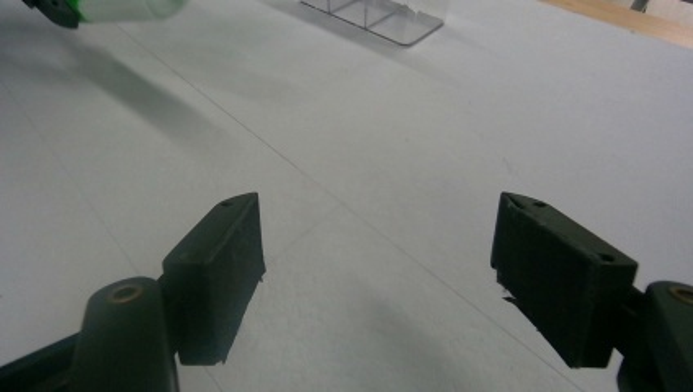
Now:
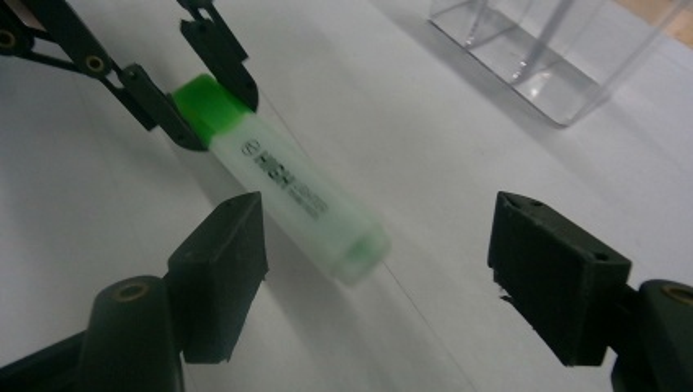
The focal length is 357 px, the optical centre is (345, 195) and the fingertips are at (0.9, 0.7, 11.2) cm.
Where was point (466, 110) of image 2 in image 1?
[333, 49]
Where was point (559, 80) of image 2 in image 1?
[403, 19]
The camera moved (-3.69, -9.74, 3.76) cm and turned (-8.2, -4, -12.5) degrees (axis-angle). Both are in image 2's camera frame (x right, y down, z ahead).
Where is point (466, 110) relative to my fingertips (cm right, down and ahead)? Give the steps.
In image 1: (333, 49)
Lens distortion: small
With the camera's turn undone = (333, 49) rotated by (8.2, 4, 12.5) degrees = (398, -11)
Shift in y = -11 − 110 = -121 px
Pixels from centre = -11 − 195 = -206 px
Depth = (focal length × move down − pixels from centre × move ahead) ÷ shift = (357 × (-9.74) − (-206) × 3.76) ÷ (-121) = (-3477.18 − (-774.56)) ÷ (-121) = -2702.62 ÷ (-121) = 22.3 cm
Right of the camera = (x − centre x) × depth ÷ focal length = (466 − 345) × 22.3 ÷ 357 = 7.6 cm
Down from the camera = (y − centre y) × depth ÷ focal length = (110 − 195) × 22.3 ÷ 357 = -5.3 cm
Offset = (right, down, depth) − fingertips = (7.6, -5.3, 22.3) − (0.9, 0.7, 11.2) = (6.7, -6.0, 11.1) cm
Between the fingers? no
